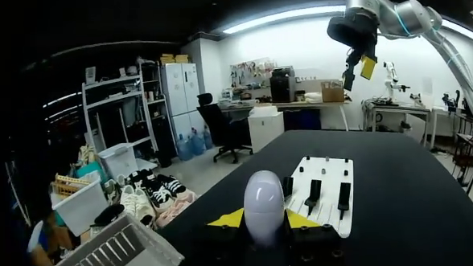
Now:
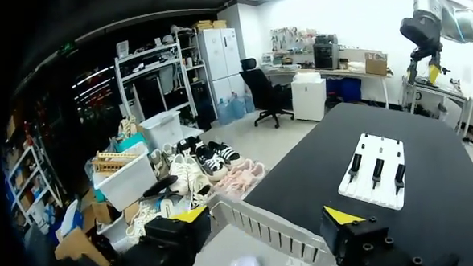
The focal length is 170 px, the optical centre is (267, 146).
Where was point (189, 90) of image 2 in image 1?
[150, 124]
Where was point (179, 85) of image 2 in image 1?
[141, 119]
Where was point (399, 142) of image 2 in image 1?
[348, 160]
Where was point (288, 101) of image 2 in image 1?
[246, 136]
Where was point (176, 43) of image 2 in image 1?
[139, 76]
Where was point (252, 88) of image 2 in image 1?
[208, 123]
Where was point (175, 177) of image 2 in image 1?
[122, 206]
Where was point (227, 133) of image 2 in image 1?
[187, 170]
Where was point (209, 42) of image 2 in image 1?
[170, 76]
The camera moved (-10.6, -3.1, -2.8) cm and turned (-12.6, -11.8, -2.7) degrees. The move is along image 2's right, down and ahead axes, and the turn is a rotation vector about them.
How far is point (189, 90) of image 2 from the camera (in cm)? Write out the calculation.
In image 1: (150, 124)
Lens distortion: too large to triangulate
Depth ≈ 274.4 cm
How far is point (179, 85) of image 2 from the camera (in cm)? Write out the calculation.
In image 1: (141, 119)
Lens distortion: too large to triangulate
Depth ≈ 284.6 cm
